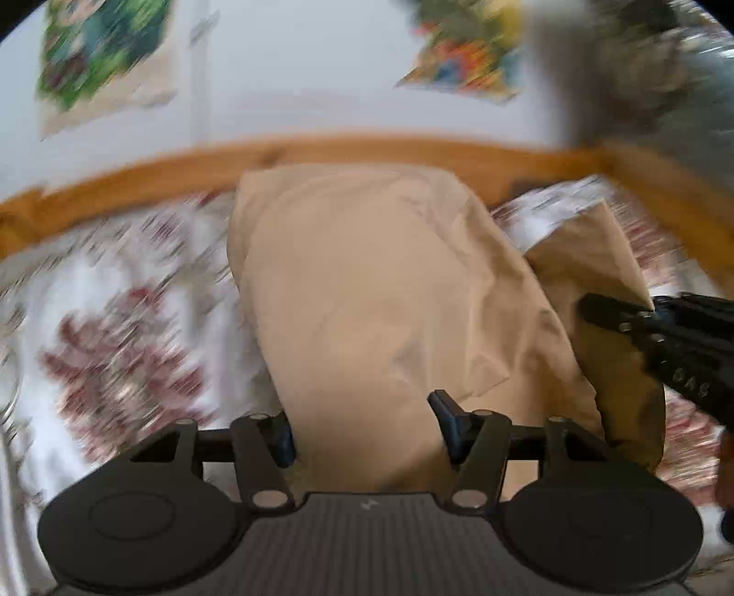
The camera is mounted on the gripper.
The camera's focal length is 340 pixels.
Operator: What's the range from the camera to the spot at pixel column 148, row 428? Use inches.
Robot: roughly 9 inches
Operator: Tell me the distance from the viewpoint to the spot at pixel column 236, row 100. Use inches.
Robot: roughly 15 inches
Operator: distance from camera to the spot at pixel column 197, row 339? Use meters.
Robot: roughly 0.30 meters
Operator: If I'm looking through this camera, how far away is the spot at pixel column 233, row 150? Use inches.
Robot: roughly 15 inches
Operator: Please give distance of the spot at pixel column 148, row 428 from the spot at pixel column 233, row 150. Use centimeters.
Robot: roughly 35 centimeters
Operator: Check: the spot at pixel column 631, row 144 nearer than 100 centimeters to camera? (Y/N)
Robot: Y
